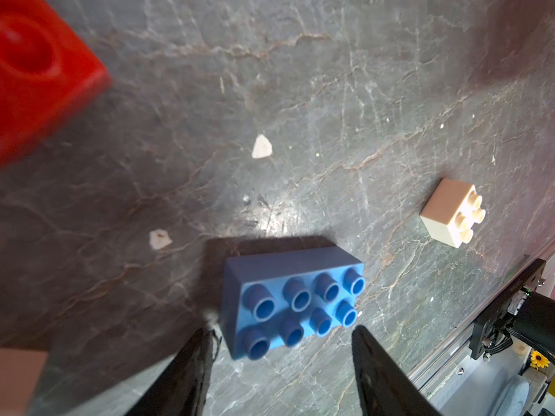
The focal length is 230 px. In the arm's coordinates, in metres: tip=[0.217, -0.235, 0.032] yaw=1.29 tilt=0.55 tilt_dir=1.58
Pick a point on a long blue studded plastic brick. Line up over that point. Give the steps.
Long blue studded plastic brick: at (293, 298)
Where the gripper would land: (281, 339)
Gap right in the picture ≈ 0.003 m
Gap up in the picture ≈ 0.020 m
Picture right, in the arm's axes = (cos(yaw), sin(yaw)) = (cos(1.29), sin(1.29)) = (0.277, 0.961)
Picture up, in the arm's axes = (-sin(yaw), cos(yaw)) = (-0.961, 0.277)
Move = gap right * picture right + gap up * picture up = 0.003 * (0.277, 0.961) + 0.020 * (-0.961, 0.277) = (-0.018, 0.008) m
Target = tip + move = (0.217, -0.235) + (-0.018, 0.008) = (0.199, -0.227) m
Length of the move = sqrt((-0.018)^2 + 0.008^2) = 0.01970 m
Lined up to begin with (within 0.02 m)? 0.01970 < 0.02, so yes
